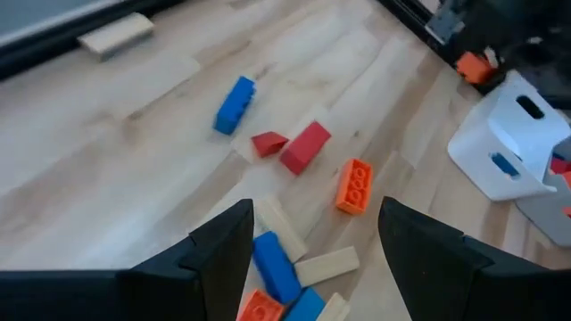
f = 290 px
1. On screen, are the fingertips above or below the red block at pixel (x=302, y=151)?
Below
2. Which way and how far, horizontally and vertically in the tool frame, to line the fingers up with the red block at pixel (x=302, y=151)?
Right 5 mm / down 45 mm
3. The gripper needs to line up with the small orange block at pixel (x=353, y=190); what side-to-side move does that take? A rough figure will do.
Right 69 mm
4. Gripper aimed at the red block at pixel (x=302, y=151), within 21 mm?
No
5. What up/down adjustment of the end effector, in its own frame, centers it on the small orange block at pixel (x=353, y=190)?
Down 96 mm
